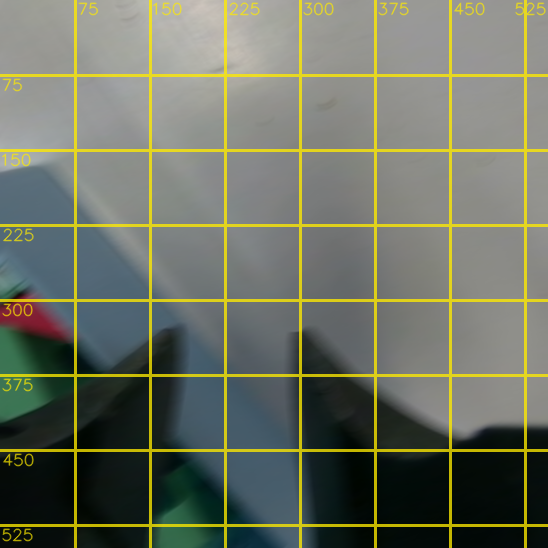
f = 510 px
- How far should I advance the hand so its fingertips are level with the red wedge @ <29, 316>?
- 18mm.
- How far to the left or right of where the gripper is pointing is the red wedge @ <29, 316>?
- Left: 71mm.
